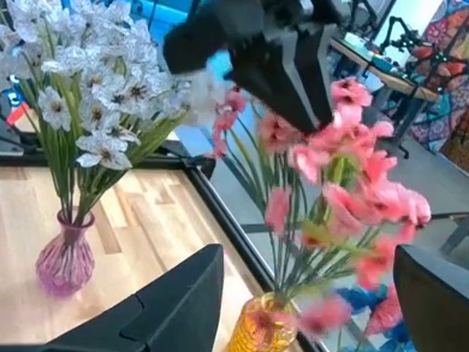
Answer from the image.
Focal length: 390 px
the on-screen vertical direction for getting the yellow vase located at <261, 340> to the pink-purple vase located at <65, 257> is up
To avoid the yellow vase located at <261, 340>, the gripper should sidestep right.
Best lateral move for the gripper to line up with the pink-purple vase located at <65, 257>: left.
